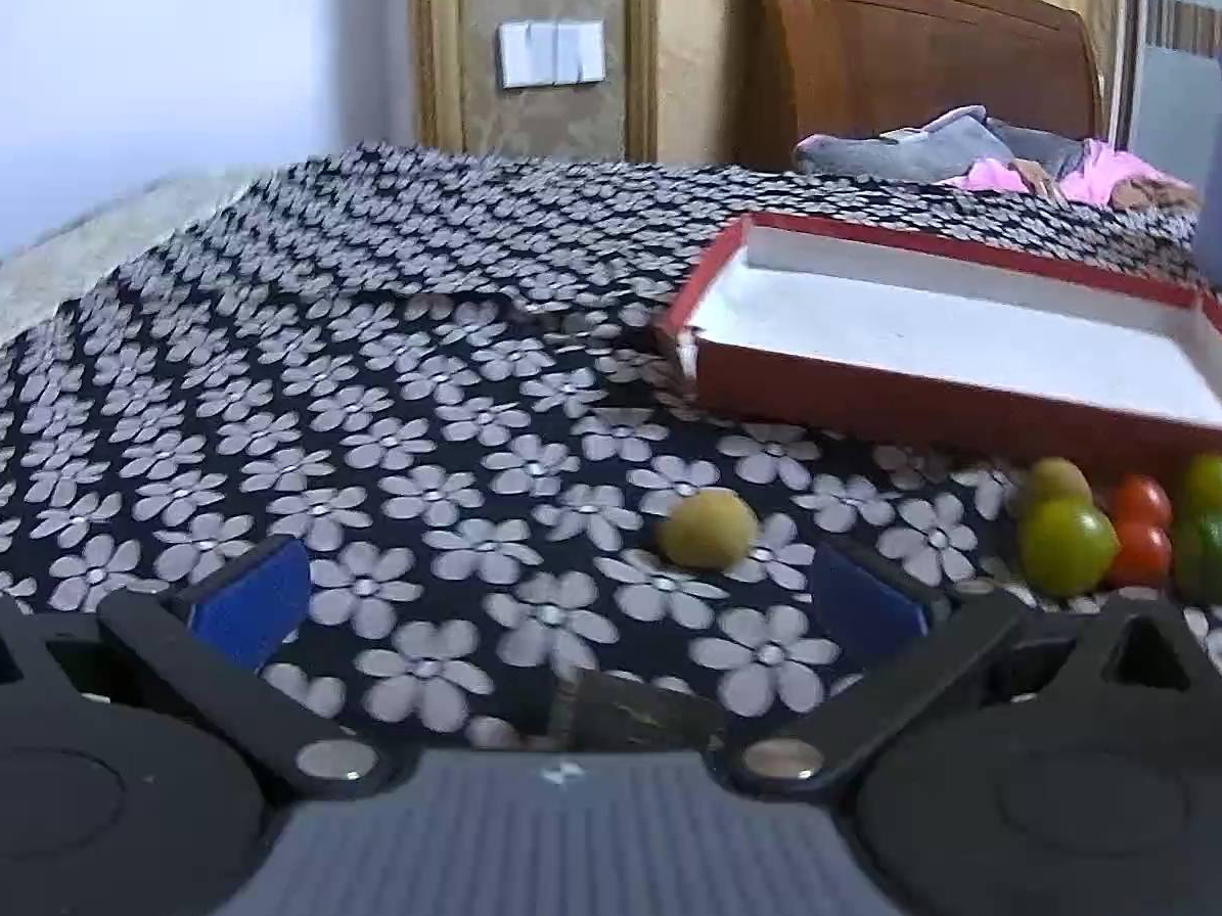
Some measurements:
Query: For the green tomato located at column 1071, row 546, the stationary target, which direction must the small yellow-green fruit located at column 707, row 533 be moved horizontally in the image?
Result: right
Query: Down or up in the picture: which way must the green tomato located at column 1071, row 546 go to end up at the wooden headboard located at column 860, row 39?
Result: up
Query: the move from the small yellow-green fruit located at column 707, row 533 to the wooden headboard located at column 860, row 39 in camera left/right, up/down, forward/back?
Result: right: 54.7 cm / up: 68.6 cm / forward: 111.5 cm
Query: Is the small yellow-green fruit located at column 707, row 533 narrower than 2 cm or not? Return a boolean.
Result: false
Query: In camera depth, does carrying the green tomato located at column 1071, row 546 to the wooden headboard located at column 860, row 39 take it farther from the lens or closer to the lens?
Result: farther
